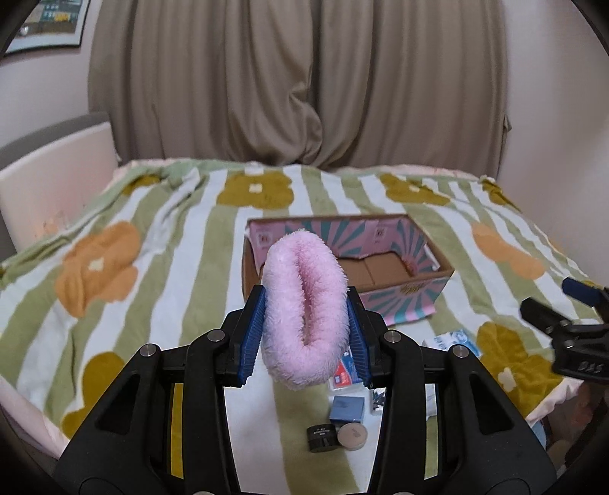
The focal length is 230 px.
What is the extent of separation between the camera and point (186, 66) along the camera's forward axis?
0.73 metres

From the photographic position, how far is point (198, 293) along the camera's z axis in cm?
38.7

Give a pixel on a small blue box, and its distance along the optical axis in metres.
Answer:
(347, 407), 0.214 metres

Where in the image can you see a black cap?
(322, 437)

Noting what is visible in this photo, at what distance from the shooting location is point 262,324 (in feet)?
0.32

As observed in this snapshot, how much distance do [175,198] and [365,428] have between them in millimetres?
690

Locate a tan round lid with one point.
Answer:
(353, 435)

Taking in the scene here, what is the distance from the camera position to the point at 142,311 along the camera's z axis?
336 millimetres

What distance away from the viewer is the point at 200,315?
1.120 ft

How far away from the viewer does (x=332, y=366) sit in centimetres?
8.8

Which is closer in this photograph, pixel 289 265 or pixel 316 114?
pixel 289 265

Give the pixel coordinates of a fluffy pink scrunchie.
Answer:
(304, 308)

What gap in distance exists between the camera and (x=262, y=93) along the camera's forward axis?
82.2cm

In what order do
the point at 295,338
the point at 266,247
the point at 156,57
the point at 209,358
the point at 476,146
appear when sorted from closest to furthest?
the point at 209,358 < the point at 295,338 < the point at 266,247 < the point at 156,57 < the point at 476,146

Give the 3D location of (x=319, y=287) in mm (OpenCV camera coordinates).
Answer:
(7, 27, 110)

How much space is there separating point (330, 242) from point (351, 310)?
1.155 ft

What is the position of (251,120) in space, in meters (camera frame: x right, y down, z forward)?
(-0.222, -0.465, 0.881)

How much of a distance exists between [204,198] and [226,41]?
671 millimetres

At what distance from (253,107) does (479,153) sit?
4.052 feet

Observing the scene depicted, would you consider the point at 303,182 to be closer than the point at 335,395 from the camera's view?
No

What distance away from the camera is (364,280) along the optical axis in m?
0.43
